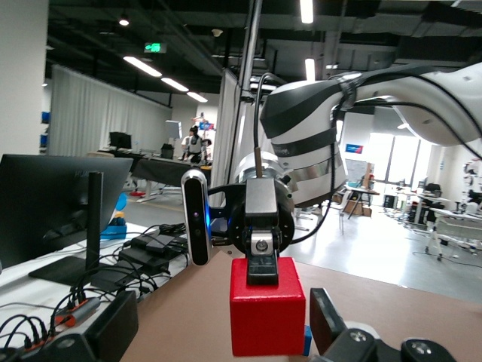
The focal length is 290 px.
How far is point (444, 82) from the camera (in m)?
0.47
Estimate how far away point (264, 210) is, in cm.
32.3
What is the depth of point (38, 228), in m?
0.82
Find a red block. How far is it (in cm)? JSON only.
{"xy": [267, 315], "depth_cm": 25.6}
